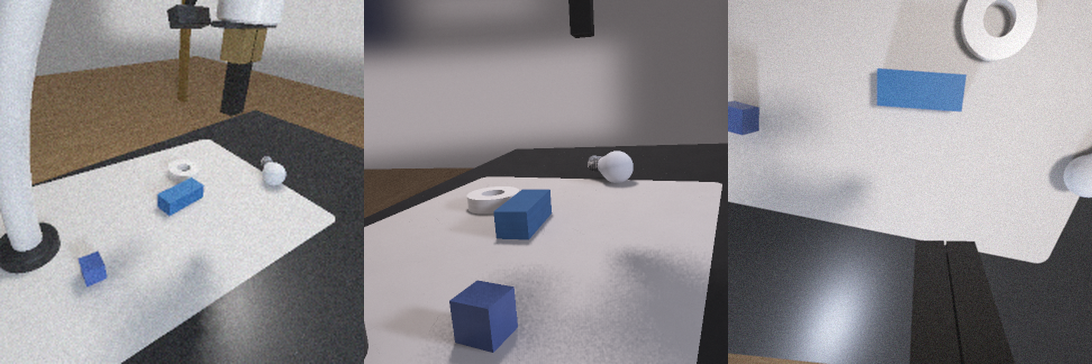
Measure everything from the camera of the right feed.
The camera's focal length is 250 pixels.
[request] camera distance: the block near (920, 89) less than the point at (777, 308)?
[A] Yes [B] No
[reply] A
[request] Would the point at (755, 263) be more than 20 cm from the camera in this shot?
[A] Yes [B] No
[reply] A
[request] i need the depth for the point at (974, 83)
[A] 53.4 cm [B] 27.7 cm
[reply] B
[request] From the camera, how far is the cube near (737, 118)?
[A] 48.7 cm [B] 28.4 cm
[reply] B
